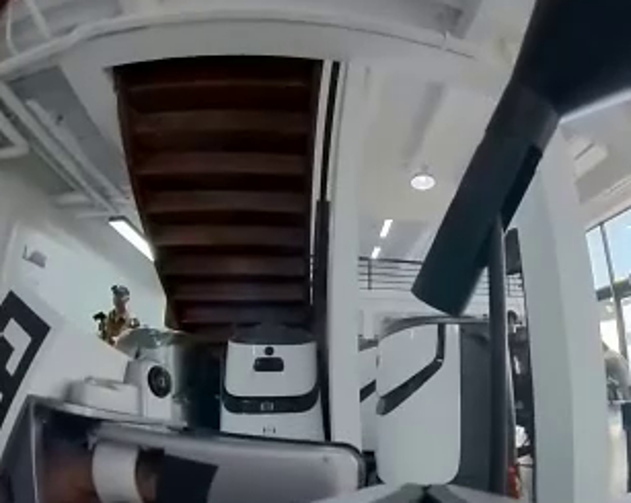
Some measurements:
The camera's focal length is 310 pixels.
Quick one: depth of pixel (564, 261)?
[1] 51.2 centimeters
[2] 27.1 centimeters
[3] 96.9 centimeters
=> [3] 96.9 centimeters
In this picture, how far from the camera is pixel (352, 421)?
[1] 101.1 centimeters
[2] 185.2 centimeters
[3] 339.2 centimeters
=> [1] 101.1 centimeters
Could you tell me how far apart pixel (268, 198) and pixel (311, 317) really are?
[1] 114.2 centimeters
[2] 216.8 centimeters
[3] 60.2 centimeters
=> [1] 114.2 centimeters
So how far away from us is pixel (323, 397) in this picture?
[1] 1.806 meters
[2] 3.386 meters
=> [1] 1.806 meters
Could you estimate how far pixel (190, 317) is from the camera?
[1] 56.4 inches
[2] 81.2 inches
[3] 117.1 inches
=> [3] 117.1 inches
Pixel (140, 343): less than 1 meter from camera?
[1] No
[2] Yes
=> [1] No
